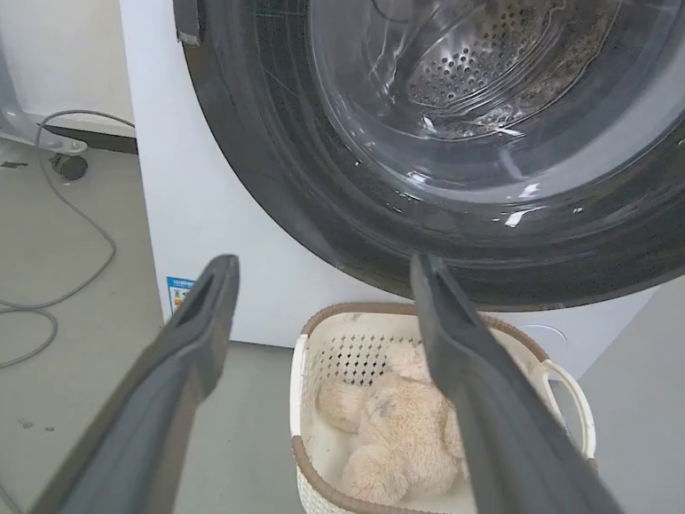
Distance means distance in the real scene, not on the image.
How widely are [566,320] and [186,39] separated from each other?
0.54 metres

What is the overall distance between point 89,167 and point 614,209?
40.19 inches

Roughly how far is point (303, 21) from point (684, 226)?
1.275 ft

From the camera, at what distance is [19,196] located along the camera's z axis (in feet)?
2.82

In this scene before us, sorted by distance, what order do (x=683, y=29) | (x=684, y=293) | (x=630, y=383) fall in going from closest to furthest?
(x=683, y=29) → (x=630, y=383) → (x=684, y=293)

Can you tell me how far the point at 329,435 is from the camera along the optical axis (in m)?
0.57

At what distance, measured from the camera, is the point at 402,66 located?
420mm

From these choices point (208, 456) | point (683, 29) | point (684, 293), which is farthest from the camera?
point (684, 293)

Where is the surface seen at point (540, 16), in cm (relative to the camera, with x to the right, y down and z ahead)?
(18.0, -21.9, 38.5)

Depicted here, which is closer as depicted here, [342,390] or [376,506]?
[376,506]

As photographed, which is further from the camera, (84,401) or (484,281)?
(84,401)

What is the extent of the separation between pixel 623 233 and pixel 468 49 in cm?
23.1

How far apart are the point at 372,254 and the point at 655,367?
0.62 meters

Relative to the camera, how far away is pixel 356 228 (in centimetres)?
44.4

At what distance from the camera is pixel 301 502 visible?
511 millimetres

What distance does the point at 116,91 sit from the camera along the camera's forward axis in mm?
941

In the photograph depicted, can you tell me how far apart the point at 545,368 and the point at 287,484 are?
335 mm

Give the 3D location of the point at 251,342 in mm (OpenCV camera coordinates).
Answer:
(-131, 123, 627)

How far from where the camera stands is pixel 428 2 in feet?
1.25

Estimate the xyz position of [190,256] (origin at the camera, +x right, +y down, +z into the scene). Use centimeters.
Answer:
(-18.5, -0.1, 52.3)

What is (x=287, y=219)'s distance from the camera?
437 millimetres

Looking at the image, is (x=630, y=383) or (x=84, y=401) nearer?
(x=84, y=401)

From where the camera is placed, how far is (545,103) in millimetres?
428
